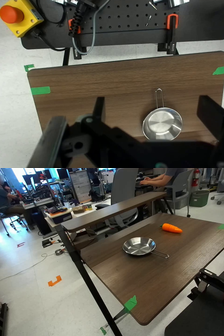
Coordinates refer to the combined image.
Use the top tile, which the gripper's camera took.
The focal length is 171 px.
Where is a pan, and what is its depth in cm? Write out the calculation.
Location: (162, 124)
Opposite edges: (151, 112), (182, 125)
Apparent size = sqrt((182 - 151)**2 + (125 - 112)**2) = 34 px
Real size ~ 12.1 cm
Depth = focal length * real size / apparent size = 171 * 12.1 / 34 = 60.9 cm
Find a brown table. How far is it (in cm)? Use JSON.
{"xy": [121, 76], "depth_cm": 54.9}
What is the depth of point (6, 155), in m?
1.486
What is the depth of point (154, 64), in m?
0.540
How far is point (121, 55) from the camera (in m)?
1.194
